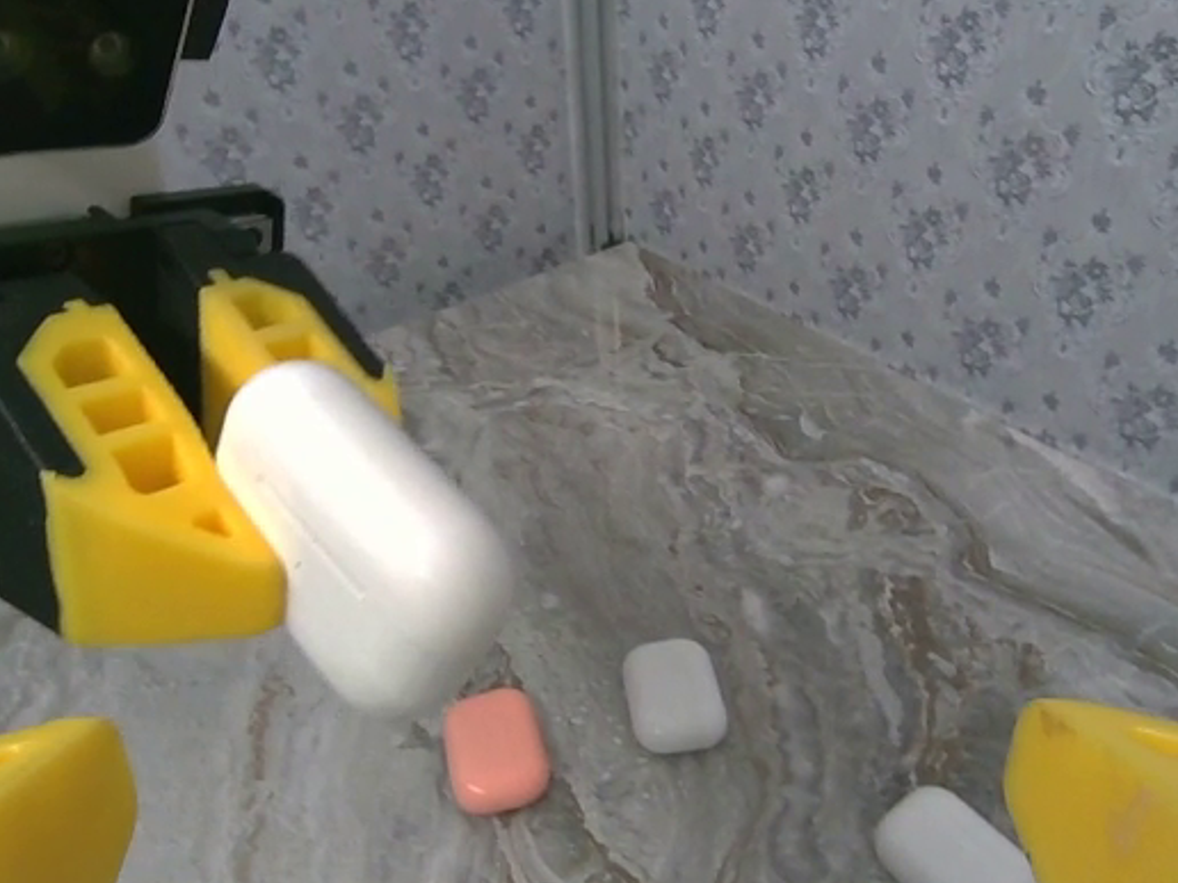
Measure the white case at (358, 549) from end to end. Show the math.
True span ≈ 5.7 cm
Edge pixels: (227, 418), (474, 665)
Apparent span = √((474 - 227)² + (665 - 418)²) = 349 px
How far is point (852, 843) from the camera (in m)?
0.378
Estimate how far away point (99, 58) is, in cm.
15.3
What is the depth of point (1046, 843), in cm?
8.9
